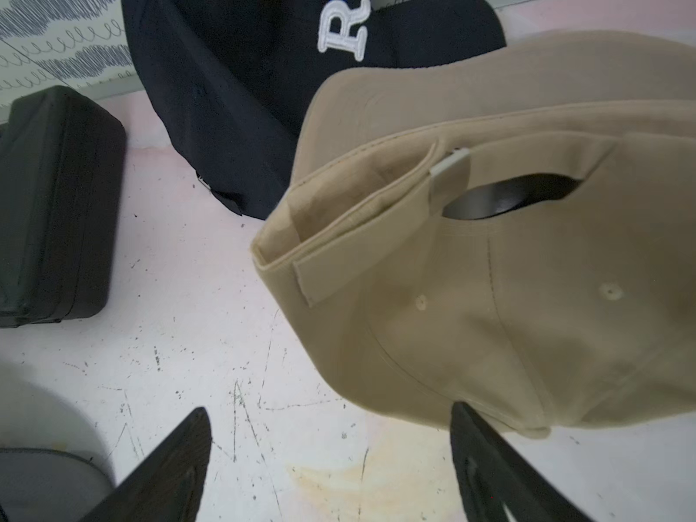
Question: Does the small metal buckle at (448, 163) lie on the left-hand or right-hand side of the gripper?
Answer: right

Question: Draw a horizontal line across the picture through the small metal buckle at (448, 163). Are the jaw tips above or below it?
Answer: below

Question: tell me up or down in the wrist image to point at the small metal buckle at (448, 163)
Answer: up

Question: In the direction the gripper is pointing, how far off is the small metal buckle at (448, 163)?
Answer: 5.2 centimeters

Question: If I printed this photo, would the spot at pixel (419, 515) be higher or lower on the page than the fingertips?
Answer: lower

